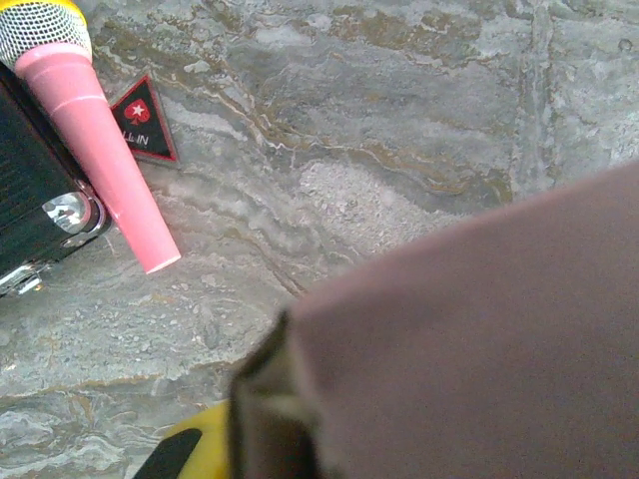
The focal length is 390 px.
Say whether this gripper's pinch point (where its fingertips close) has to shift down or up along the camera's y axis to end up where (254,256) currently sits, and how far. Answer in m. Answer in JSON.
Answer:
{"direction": "up", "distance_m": 0.024}

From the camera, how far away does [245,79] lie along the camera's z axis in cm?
26.9

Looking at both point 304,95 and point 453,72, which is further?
point 453,72

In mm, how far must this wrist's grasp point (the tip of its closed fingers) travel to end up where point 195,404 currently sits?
196

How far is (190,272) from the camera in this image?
257mm

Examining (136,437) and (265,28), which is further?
(265,28)

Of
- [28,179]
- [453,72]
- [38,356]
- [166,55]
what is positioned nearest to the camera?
[28,179]

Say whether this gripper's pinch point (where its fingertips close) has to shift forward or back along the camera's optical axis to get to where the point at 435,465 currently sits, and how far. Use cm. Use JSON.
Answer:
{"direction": "back", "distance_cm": 3.4}

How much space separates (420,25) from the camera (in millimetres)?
297

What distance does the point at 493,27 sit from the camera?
30.9 cm

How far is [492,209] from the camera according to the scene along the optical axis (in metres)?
0.302

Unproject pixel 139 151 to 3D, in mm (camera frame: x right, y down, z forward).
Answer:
(-117, -56, 246)

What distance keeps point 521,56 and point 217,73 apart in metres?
0.240

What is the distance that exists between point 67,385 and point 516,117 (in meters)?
0.371

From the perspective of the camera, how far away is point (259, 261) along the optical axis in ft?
0.872

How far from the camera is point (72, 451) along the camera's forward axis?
23.8 cm

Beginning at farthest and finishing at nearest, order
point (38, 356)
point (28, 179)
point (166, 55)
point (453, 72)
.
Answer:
point (453, 72) > point (166, 55) > point (38, 356) > point (28, 179)

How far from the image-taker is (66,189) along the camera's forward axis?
0.619 ft

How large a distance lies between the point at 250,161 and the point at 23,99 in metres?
0.127

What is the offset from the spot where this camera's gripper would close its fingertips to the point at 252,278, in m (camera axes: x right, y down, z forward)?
(-0.050, -0.009, 0.171)

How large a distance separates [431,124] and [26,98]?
256 mm

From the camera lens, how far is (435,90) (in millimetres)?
297

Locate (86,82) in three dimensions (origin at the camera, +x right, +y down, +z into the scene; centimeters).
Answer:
(-13.2, -8.8, 21.5)

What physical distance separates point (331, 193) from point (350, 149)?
0.115ft

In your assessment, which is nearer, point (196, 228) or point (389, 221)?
point (196, 228)

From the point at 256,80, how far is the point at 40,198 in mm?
153

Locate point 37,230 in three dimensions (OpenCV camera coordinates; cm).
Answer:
(-13.6, -0.5, 18.3)
